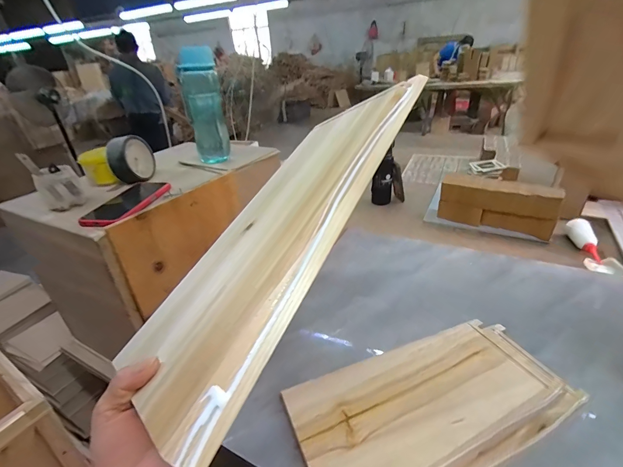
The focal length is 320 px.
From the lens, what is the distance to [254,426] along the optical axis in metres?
0.572

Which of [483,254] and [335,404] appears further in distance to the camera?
[483,254]

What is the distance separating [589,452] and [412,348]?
0.294 m

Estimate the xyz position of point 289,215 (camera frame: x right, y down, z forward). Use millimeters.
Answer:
(-26, -21, 379)

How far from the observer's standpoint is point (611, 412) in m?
0.545

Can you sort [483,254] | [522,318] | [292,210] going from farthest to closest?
[483,254], [522,318], [292,210]

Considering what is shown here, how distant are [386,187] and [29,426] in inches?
46.33

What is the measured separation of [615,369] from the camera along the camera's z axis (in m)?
0.599

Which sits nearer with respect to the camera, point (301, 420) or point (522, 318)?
point (301, 420)

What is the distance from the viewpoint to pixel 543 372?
583 millimetres

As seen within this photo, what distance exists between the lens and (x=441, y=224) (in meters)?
1.124

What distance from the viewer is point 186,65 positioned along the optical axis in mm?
643

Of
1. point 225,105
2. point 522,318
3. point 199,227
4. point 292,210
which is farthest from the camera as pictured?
point 225,105

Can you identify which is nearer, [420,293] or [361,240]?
[420,293]

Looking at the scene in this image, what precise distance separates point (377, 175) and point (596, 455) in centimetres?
95.0

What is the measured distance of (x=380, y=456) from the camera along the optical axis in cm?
48.1

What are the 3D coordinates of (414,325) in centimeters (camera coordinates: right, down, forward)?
(24.6, 22.0, 75.9)

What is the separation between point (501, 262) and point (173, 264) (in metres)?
0.871

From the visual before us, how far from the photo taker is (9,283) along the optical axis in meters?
1.067

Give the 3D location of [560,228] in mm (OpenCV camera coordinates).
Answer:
(809, -15, 1037)

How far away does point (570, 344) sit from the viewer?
0.659 m

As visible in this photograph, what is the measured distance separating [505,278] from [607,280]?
245 millimetres

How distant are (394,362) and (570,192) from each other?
0.910 m
